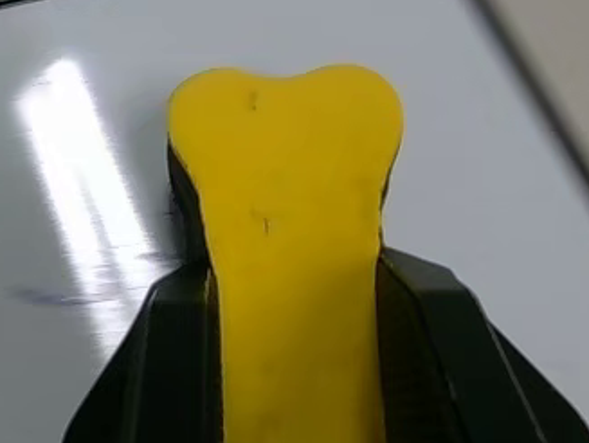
> What distance separates the spot at x=85, y=92 from the camera?
a. 18.1 centimeters b. 25.8 centimeters c. 12.7 centimeters
c.
> How far is the spot at x=251, y=245 from where the picture was taken?
a. 19.2 centimeters b. 9.6 centimeters
b.
> distance from camera to the spot at x=231, y=263?
a. 4.9 centimeters b. 2.5 centimeters c. 9.4 centimeters d. 1.3 centimeters
c.
> What's the camera's distance to the spot at x=307, y=388?
a. 4.7 centimeters b. 1.3 centimeters c. 2.5 centimeters d. 9.1 centimeters
d.
